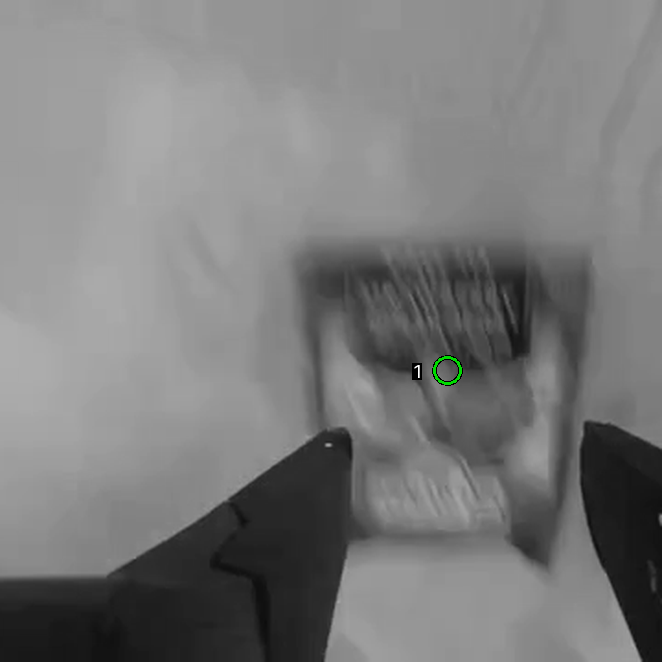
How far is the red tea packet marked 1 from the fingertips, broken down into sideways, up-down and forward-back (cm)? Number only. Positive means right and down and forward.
(-0.1, -0.3, 2.5)
